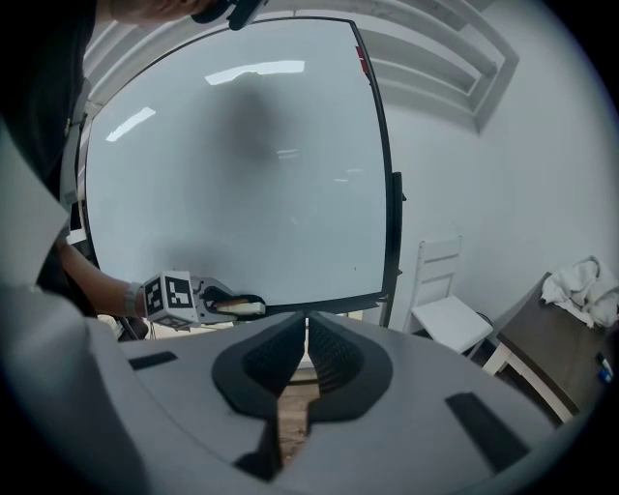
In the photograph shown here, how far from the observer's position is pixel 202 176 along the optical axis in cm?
27.7

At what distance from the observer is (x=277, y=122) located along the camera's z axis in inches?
10.30

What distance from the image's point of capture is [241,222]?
309mm

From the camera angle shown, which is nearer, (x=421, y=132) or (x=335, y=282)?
(x=335, y=282)

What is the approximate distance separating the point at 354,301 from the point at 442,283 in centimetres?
89.8

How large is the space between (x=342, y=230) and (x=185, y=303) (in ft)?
1.151

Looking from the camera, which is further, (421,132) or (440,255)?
(440,255)

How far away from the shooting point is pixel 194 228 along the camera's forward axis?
303 millimetres

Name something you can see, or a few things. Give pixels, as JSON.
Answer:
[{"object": "white chair", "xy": [445, 310]}]

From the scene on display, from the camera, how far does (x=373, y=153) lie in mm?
290

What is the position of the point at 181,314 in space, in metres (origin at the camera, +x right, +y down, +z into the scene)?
(-0.230, 0.127, 0.198)

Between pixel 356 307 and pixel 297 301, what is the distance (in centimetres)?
15.5

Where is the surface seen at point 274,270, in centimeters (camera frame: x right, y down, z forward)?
(-8.3, 6.2, 33.9)

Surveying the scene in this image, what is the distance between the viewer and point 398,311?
81.1cm

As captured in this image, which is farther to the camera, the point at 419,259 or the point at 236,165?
the point at 419,259

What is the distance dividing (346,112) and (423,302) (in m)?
1.105

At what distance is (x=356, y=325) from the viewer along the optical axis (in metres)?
0.079

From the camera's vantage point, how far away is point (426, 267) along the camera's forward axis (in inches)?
29.01
